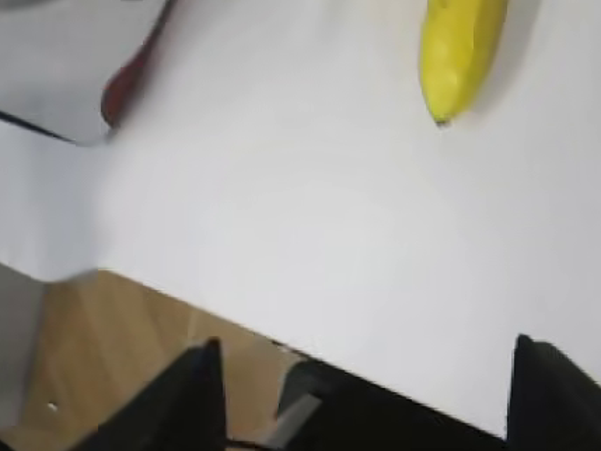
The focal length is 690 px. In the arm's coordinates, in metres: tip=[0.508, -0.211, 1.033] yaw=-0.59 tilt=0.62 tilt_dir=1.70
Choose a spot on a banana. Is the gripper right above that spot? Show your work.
Banana: at (464, 11)
Where the gripper would land: (553, 306)
Offset right in the picture: about -0.031 m
Offset up in the picture: about 0.131 m
Picture right, in the arm's axes = (cos(yaw), sin(yaw)) = (cos(-0.59), sin(-0.59)) = (0.831, -0.556)
Picture up, in the arm's axes = (-sin(yaw), cos(yaw)) = (0.556, 0.831)
Move = offset right * picture right + offset up * picture up = -0.031 * (0.831, -0.556) + 0.131 * (0.556, 0.831) = (0.047, 0.126) m
New position = tip + move = (0.508, -0.211) + (0.047, 0.126) = (0.555, -0.085) m
Length of the move = sqrt(0.047^2 + 0.126^2) = 0.134 m
Lined up (within 0.02 m)? 0.134 >= 0.02, so no
